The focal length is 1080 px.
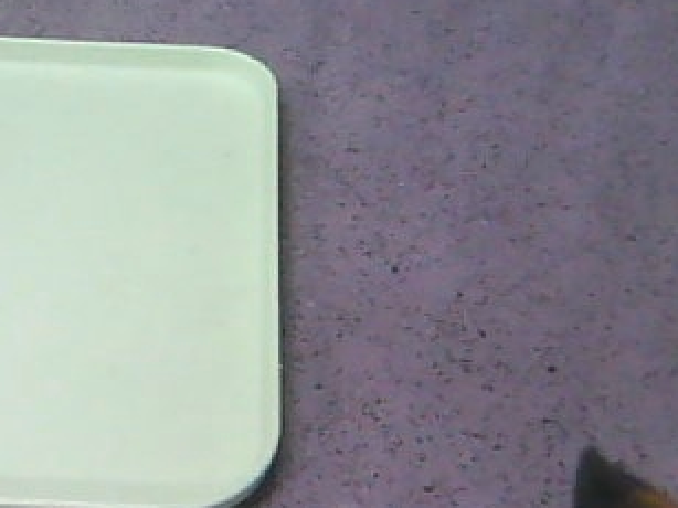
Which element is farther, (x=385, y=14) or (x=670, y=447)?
(x=385, y=14)

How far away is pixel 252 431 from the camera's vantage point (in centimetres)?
34.8

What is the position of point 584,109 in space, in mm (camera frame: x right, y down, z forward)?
(110, -66, 514)

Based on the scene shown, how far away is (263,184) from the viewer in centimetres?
44.6

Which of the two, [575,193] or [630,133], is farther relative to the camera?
[630,133]

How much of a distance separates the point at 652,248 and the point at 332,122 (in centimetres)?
14.4

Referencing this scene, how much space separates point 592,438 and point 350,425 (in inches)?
3.07

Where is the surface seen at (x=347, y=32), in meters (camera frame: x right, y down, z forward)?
(0.004, -0.111, 0.552)

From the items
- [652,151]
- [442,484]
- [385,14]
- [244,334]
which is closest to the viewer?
[442,484]

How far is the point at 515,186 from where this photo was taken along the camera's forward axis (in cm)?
46.5

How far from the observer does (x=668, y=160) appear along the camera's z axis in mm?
489

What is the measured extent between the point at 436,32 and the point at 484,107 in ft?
0.226

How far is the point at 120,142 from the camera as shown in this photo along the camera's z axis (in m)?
0.460

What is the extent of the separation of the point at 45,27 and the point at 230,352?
0.241 m

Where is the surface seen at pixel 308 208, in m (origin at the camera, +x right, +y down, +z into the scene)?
(-0.013, -0.018, 0.442)

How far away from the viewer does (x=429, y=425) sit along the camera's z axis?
36.1 cm

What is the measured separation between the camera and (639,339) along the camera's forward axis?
1.322 feet

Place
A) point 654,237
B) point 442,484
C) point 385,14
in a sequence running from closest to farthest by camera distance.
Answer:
point 442,484 < point 654,237 < point 385,14

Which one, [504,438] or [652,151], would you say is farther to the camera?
[652,151]

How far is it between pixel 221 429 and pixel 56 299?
85mm

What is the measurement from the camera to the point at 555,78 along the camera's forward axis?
532 millimetres

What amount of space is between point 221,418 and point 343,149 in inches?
6.43

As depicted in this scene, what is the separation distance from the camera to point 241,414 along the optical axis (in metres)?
0.354
